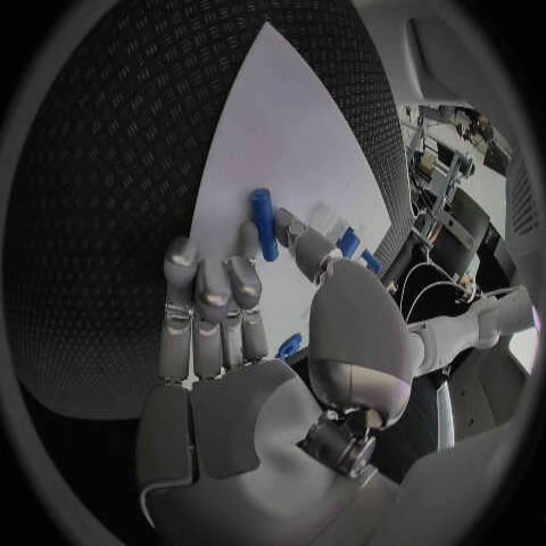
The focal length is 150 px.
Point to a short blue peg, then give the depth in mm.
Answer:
[263,222], 112 mm

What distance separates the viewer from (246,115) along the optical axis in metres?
0.072

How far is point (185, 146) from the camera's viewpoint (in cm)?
7.0

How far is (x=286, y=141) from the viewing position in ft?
0.304

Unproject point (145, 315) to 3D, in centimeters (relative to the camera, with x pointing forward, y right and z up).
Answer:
(11.4, -11.6, -3.3)

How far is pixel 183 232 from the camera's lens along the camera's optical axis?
0.321 feet

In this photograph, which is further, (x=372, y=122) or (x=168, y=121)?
(x=372, y=122)

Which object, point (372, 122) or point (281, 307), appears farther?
point (281, 307)

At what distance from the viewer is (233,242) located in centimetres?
11.8

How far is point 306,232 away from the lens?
10.1cm

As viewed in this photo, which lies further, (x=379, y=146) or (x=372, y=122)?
(x=379, y=146)

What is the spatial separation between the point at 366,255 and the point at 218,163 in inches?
10.30

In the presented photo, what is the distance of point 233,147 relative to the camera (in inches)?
3.16

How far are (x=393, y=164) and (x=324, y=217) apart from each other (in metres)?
0.167

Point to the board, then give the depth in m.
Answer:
(273,126), 0.083 m

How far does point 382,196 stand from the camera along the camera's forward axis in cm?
20.5

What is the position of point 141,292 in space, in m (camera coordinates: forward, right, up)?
(0.102, -0.107, -0.014)

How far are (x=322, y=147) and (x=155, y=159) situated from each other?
12.2 centimetres
